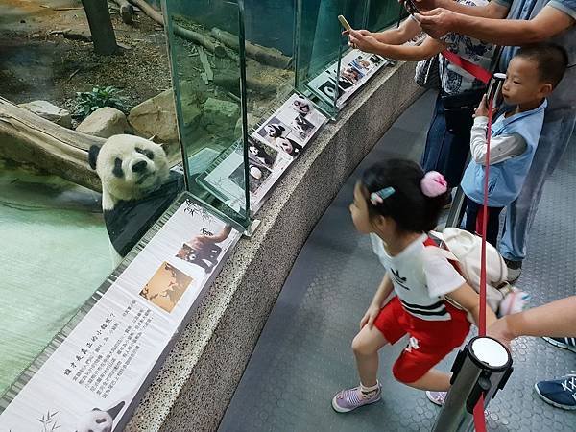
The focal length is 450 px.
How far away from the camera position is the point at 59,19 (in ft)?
4.14

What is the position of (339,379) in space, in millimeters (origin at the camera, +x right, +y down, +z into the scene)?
(190, 605, 1664)

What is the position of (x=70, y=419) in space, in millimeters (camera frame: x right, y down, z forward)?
(-458, 427, 948)

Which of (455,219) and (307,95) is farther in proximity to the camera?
(307,95)

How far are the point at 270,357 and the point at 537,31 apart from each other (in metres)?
1.41

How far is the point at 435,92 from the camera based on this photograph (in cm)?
440

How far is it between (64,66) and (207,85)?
1.38 ft

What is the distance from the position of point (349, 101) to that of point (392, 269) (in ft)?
6.06

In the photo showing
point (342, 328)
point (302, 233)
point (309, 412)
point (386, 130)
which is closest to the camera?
point (309, 412)

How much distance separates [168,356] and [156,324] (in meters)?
0.09

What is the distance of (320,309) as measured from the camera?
6.37ft

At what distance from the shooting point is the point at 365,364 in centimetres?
146

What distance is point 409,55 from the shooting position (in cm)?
182

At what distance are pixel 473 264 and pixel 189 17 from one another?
40.4 inches

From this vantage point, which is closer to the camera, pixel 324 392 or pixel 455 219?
pixel 324 392

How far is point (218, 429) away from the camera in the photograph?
1.49m

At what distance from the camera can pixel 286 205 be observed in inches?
75.1

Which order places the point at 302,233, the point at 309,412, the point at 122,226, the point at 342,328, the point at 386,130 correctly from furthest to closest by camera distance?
1. the point at 386,130
2. the point at 302,233
3. the point at 342,328
4. the point at 309,412
5. the point at 122,226

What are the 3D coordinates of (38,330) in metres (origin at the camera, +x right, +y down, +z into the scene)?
(-0.59, 0.27, 1.07)

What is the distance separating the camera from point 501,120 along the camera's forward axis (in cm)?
155

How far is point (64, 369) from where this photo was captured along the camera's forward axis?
1.00 metres

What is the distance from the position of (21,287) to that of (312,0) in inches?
81.1

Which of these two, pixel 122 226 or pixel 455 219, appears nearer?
pixel 122 226
